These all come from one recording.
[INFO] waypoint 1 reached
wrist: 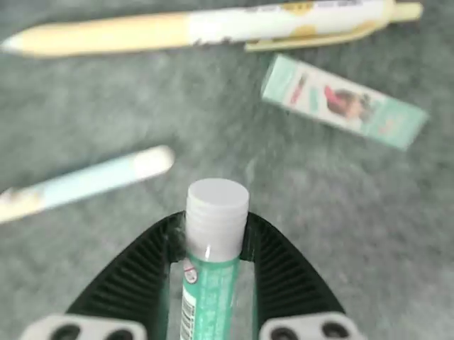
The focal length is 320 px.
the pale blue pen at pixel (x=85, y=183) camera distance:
5.5 inches.
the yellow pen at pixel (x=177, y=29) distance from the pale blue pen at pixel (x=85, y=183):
3.0 inches.
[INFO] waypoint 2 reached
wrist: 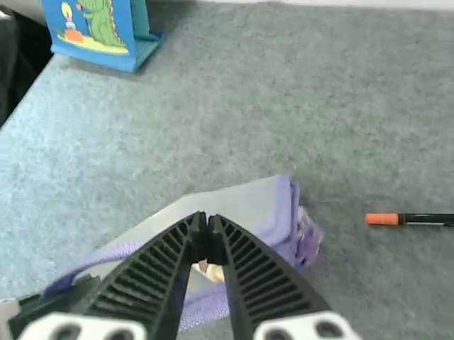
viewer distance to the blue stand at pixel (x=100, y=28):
18.5 inches.
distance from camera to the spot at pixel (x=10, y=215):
17.4 inches.
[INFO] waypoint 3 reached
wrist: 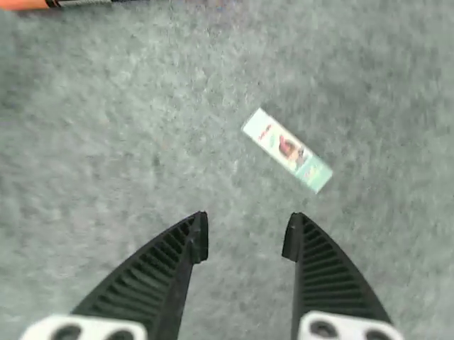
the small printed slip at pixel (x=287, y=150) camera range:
8.0 inches.
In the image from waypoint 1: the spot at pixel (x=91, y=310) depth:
3.1 inches.
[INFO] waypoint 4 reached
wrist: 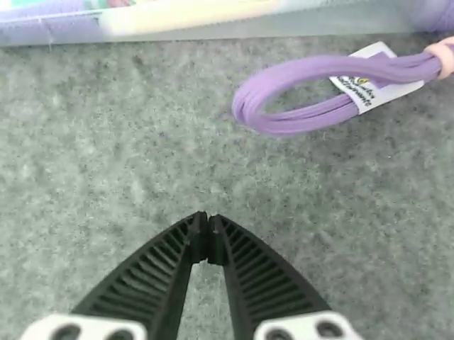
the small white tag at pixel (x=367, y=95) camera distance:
5.0 inches.
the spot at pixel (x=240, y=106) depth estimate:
4.2 inches.
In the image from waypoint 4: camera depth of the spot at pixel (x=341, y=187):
5.3 inches.
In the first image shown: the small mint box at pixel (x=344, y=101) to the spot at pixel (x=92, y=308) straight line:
4.0 inches.
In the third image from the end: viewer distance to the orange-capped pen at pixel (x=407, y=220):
10.8 inches.
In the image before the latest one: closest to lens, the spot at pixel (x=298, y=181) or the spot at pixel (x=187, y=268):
The spot at pixel (x=187, y=268).
